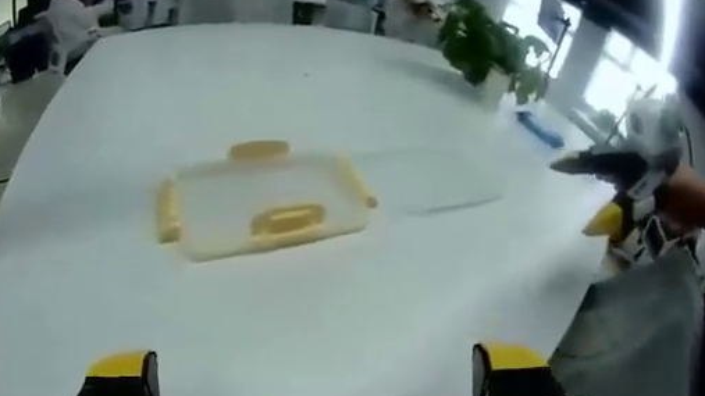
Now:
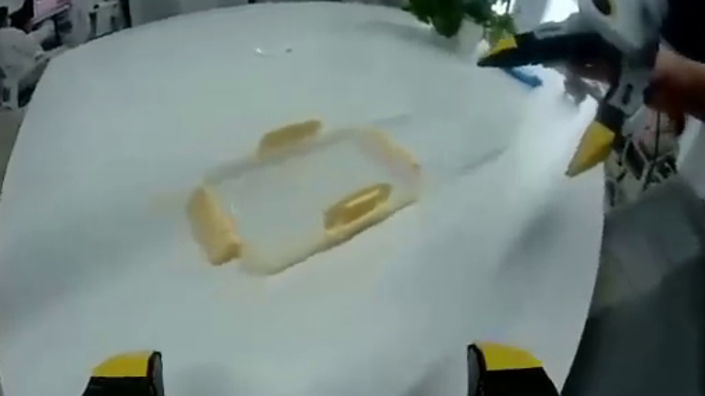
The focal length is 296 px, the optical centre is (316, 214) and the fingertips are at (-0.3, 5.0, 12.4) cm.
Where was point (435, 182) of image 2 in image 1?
[389, 217]
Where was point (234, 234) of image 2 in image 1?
[178, 221]
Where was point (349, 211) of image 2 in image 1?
[276, 223]
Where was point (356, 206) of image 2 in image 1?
[284, 220]
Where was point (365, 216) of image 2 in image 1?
[296, 231]
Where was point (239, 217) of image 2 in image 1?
[189, 208]
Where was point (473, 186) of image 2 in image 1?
[430, 229]
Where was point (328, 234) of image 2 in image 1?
[254, 239]
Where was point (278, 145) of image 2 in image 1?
[248, 156]
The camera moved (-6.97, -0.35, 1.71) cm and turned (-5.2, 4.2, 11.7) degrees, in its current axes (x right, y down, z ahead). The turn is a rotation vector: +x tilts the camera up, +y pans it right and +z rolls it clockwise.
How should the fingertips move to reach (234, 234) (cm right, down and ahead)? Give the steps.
Match in image 1: (178, 221)
Lens distortion: too large to triangulate
Depth by eye: about 20.5 cm
Right of the camera: about -5.9 cm
Down from the camera: about 1.4 cm
From the fingertips = (right, down, depth) - fingertips = (-5.9, 1.4, 20.5) - (-0.3, 5.0, 12.4) = (-5.6, -3.6, 8.1) cm
Would closing now pinch that exact spot? no
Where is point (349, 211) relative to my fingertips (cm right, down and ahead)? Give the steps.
Match in image 1: (276, 223)
Lens distortion: small
With the camera's turn undone = (276, 223) rotated by (5.2, -4.2, -11.7) degrees = (254, 206)
Parallax in x = 254 - 349 = -95 px
Pixels from centre = 254 - 316 = -62 px
Depth = (focal length * move right - pixels from centre * move ahead) / parallax = (296 * (-6.97) - (-62) * 1.71) / (-95) = (-2063.12 - (-106.02)) / (-95) = -1957.1 / (-95) = 20.6 cm
Right of the camera = (x - centre x) * depth / focal length = (349 - 316) * 20.6 / 296 = 2.3 cm
Down from the camera = (y - centre y) * depth / focal length = (211 - 214) * 20.6 / 296 = -0.2 cm
From the fingertips = (right, down, depth) - fingertips = (2.3, -0.2, 20.6) - (-0.3, 5.0, 12.4) = (2.6, -5.2, 8.2) cm
Would closing now pinch that exact spot? no
